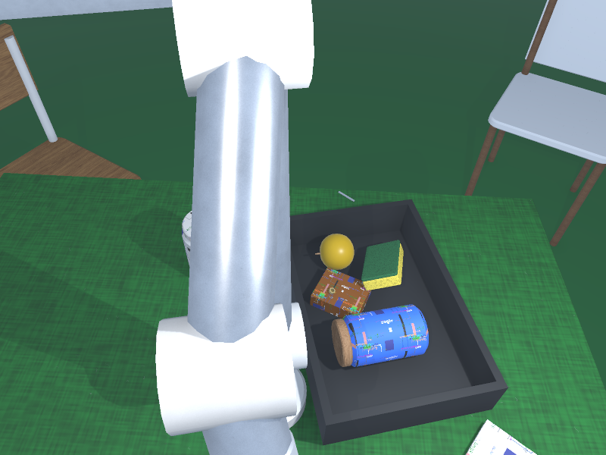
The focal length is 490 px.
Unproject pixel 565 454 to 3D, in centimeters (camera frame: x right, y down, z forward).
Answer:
(37.1, 32.0, 69.0)

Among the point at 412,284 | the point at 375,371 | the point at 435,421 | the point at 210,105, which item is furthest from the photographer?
the point at 412,284

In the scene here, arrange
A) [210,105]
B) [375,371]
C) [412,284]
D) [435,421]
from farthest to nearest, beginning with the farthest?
[412,284]
[375,371]
[435,421]
[210,105]

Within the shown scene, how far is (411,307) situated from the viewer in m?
0.761

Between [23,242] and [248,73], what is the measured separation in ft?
2.620

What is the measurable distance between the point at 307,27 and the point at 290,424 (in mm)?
557

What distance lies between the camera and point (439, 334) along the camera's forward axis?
81.2cm

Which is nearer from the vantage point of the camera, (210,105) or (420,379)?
(210,105)

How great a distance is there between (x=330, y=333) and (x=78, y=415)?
399mm

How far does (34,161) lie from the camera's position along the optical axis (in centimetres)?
157.3

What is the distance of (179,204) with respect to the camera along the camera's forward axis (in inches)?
39.78

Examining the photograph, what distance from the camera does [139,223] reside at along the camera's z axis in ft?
3.190

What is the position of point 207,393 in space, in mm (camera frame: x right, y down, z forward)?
(-62, 108, 316)

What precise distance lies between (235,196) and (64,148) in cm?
151.6

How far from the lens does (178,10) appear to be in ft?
1.000

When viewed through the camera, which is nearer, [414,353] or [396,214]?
[414,353]

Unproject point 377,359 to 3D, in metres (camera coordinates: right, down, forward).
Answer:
(0.112, 0.199, 0.735)

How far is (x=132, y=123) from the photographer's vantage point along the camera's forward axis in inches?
97.90

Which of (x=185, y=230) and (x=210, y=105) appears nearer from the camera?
(x=210, y=105)

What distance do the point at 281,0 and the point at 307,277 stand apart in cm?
62.0

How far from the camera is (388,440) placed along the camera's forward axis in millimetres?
699

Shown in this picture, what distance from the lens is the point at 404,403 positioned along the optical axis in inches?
25.91

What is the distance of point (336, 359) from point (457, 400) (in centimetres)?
19.4
